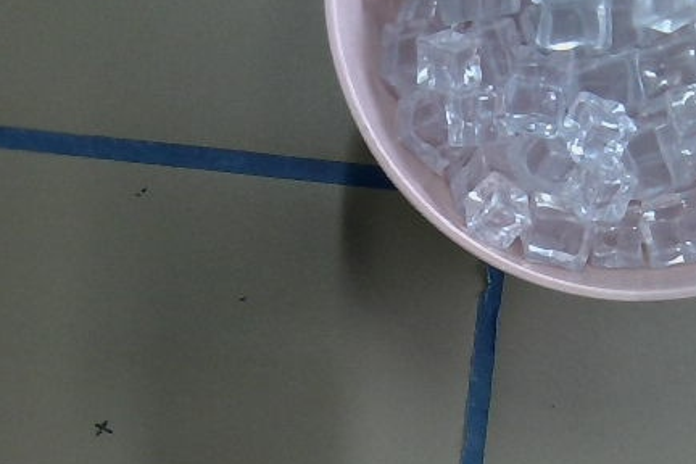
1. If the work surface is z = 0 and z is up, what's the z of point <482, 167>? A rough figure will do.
2 in
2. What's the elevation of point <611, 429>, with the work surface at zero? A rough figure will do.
0 in
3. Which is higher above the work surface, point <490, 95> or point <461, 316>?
Point <490, 95>
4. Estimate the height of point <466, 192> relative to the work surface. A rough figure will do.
2 in
